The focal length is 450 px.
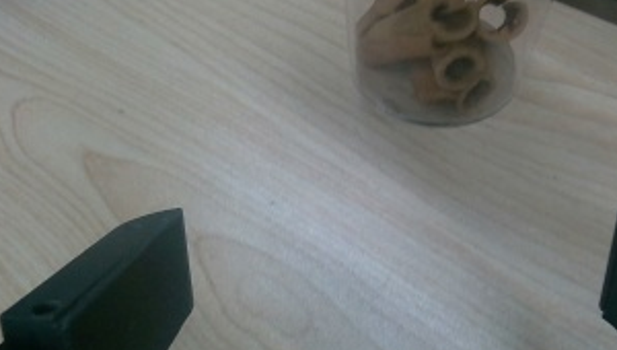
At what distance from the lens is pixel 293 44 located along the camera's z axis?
0.458 ft

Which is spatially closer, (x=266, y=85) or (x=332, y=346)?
(x=332, y=346)

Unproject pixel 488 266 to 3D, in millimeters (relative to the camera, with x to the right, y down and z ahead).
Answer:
(39, 20, 93)

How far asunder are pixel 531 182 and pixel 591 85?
3.8 cm

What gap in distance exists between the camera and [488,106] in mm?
113

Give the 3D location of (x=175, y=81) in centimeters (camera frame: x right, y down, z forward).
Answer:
(-3.8, -2.7, 13.8)

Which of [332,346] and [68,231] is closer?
[332,346]

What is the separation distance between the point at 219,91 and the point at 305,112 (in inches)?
1.06

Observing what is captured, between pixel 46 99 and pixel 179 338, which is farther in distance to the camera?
pixel 46 99

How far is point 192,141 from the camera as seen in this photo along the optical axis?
124mm

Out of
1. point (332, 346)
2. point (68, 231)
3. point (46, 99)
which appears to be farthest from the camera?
point (46, 99)

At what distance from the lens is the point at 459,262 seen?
9.4cm

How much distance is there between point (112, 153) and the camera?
125 mm

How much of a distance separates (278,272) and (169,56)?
81 mm

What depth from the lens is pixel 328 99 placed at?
0.125 meters

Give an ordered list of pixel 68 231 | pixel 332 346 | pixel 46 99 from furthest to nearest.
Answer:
pixel 46 99 → pixel 68 231 → pixel 332 346

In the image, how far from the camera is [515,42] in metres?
0.107

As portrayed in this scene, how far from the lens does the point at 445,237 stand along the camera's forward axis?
9.8 centimetres

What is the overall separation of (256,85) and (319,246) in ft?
0.179

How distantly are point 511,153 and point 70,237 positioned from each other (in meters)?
0.109

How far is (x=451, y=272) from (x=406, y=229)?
0.046ft

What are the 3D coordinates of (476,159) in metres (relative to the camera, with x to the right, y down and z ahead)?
(0.042, -0.004, 0.108)

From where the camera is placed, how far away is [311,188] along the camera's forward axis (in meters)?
0.110
